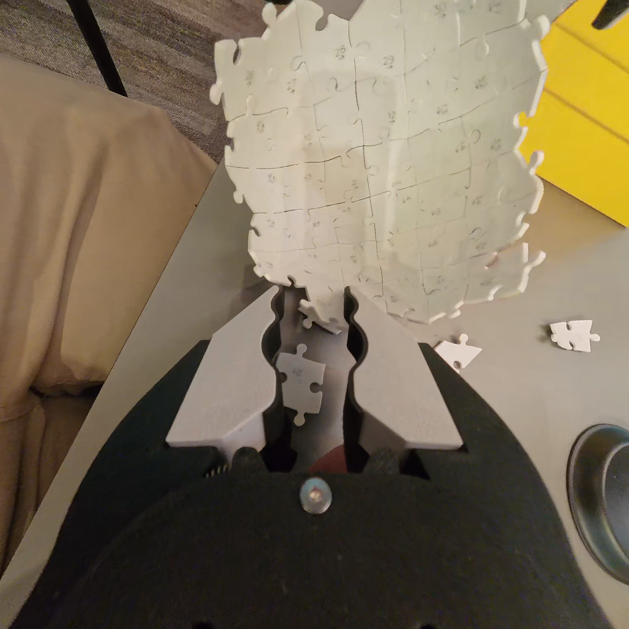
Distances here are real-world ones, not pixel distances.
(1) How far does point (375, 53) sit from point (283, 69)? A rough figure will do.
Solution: about 4cm
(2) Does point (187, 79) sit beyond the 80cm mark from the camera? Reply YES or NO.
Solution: YES
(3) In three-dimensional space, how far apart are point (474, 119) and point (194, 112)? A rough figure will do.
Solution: about 122cm
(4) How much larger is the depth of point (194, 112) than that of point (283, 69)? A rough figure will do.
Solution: about 88cm
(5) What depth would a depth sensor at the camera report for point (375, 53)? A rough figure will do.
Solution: about 11cm
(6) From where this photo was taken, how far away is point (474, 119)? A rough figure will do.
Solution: about 11cm
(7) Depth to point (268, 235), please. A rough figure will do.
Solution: about 14cm
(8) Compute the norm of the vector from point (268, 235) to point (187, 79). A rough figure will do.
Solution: about 130cm
